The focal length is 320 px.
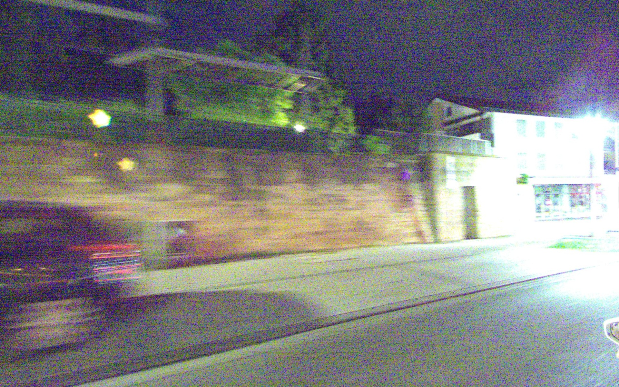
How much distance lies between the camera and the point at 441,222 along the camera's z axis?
12311 mm

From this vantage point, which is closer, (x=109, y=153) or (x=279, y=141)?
(x=109, y=153)

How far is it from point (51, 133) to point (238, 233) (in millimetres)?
4929

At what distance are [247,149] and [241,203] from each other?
100 inches

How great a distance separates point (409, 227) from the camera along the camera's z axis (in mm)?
11504

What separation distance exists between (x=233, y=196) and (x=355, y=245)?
4.19m

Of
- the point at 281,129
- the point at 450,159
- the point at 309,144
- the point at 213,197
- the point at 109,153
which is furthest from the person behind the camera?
the point at 450,159

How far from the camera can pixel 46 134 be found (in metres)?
7.21

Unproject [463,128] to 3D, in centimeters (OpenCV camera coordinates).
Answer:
(1490, -641, 3127)

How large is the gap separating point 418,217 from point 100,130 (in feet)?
33.9

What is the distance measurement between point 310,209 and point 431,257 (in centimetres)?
355

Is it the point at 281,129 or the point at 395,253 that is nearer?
the point at 395,253

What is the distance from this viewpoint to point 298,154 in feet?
30.4

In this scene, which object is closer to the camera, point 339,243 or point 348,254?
point 348,254

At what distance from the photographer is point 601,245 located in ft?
34.2

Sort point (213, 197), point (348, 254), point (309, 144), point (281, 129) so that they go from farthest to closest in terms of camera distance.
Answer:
1. point (309, 144)
2. point (281, 129)
3. point (348, 254)
4. point (213, 197)

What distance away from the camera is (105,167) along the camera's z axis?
22.1 feet

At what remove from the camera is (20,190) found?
6.02m

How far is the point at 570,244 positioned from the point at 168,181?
12860 millimetres

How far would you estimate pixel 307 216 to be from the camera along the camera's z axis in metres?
9.27

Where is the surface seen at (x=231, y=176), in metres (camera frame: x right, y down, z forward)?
(-2.07, -0.48, 8.20)

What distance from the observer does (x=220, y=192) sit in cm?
802

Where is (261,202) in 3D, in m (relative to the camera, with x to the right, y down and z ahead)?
(-1.36, 0.17, 8.59)
